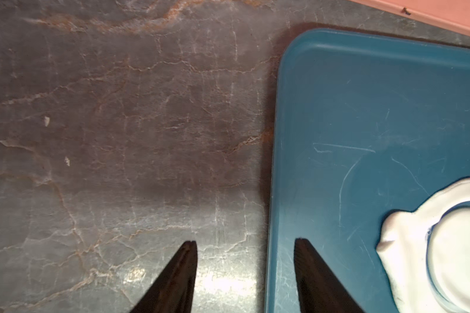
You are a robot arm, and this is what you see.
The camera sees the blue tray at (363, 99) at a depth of 159 mm.
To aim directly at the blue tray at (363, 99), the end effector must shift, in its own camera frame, up.
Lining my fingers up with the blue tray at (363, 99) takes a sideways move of 94 mm to the right.
